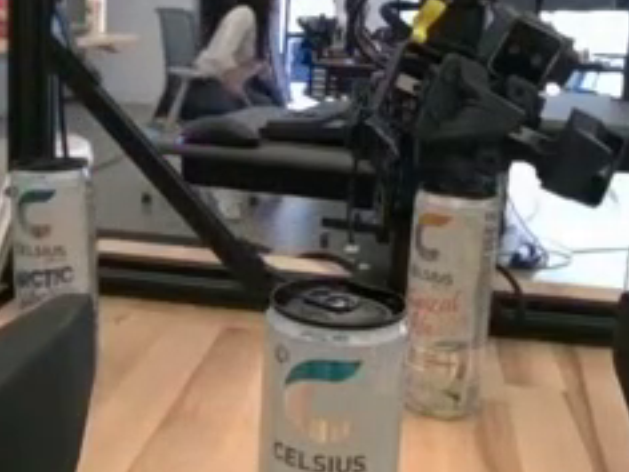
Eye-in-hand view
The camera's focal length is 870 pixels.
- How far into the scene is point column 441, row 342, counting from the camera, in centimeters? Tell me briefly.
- The z-distance from the camera to point column 441, row 342 is 59.2 cm.
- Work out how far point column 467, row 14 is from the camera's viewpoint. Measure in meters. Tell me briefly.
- The estimated depth of point column 467, row 14 from the camera is 0.630 m.
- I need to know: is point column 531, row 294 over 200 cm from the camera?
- No.
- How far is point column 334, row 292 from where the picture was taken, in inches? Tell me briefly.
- Point column 334, row 292 appears at a camera distance of 14.1 in.
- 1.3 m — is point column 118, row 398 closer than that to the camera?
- Yes.
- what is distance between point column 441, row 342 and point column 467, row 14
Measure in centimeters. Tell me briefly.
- Measured in 3D, the distance from point column 441, row 342 to point column 467, row 14 is 23.8 cm.
